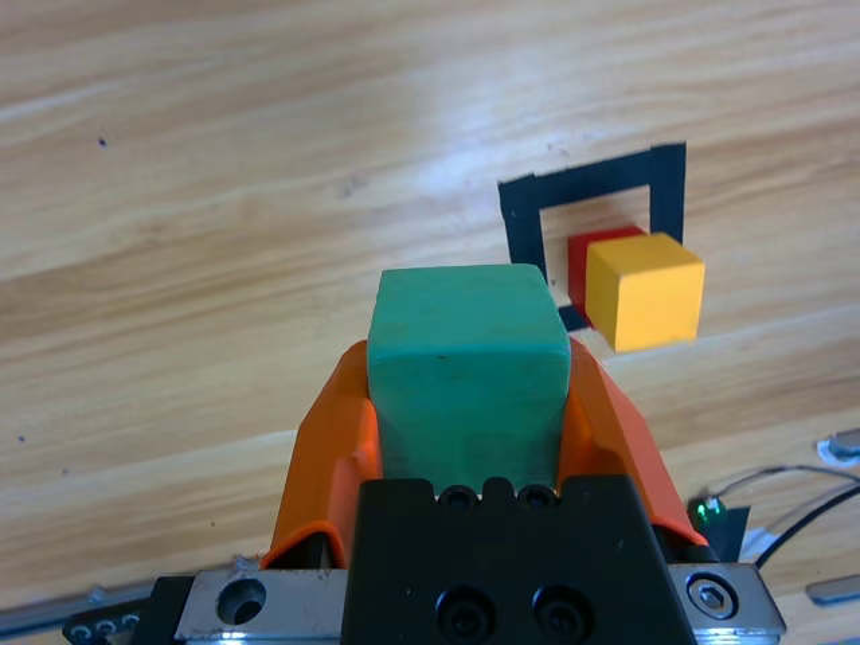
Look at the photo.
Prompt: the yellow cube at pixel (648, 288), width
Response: About 5.4 centimetres

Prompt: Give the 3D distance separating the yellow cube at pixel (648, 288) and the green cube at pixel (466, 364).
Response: About 15.2 centimetres

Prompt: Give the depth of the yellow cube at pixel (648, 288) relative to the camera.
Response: About 22.9 centimetres

